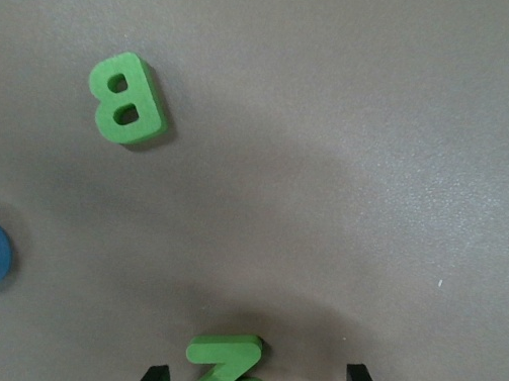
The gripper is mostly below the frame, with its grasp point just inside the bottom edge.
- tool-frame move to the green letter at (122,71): 0.050 m to the left, then 0.124 m up, then 0.003 m back
